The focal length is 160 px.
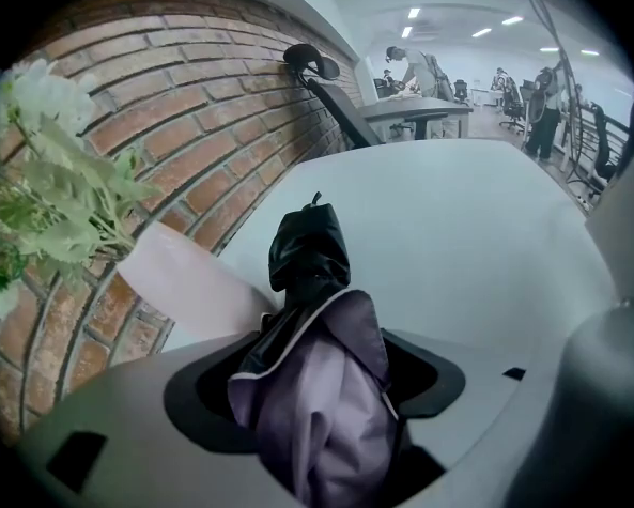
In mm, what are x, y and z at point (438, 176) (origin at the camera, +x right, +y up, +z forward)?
(197, 125, 209)

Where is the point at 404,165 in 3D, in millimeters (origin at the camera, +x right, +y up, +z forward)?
(167, 169, 261)

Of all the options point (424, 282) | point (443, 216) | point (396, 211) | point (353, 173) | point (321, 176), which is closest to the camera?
point (424, 282)

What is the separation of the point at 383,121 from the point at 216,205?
1.03 m

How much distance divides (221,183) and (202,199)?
55 mm

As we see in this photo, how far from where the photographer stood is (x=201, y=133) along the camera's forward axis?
22.3 centimetres

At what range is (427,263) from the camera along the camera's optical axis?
14.2cm

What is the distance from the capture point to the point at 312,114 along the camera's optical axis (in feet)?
1.86

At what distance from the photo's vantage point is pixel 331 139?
749mm

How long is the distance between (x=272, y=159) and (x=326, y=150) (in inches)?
16.50

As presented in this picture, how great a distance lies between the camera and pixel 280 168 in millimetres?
430

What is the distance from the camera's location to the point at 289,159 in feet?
1.51

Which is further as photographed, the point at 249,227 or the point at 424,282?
the point at 249,227

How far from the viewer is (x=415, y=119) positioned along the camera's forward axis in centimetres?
62.4

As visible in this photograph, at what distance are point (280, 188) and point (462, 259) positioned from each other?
38.7 cm

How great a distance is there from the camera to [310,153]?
56.9 centimetres

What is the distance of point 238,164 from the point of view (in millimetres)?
310

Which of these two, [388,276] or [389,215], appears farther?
[389,215]

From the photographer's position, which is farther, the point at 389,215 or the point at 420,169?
the point at 420,169

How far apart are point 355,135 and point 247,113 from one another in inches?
12.62

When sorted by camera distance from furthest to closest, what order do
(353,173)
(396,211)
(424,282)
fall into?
(353,173)
(396,211)
(424,282)

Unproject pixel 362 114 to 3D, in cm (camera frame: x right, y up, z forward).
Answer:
(29.0, 88.2, 80.9)

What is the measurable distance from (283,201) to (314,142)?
1.465 feet
